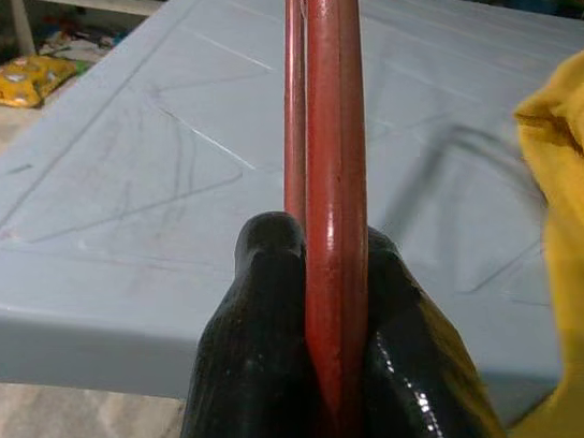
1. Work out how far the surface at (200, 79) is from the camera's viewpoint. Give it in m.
Looks like 0.308 metres.
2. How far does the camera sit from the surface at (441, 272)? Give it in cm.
Roughly 18.3 centimetres from the viewpoint.
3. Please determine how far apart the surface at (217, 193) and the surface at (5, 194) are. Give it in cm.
Estimated: 8.7 centimetres.
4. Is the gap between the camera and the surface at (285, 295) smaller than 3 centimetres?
No.
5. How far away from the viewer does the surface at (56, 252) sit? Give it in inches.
It's about 6.3 inches away.
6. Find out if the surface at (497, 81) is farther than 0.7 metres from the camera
No.
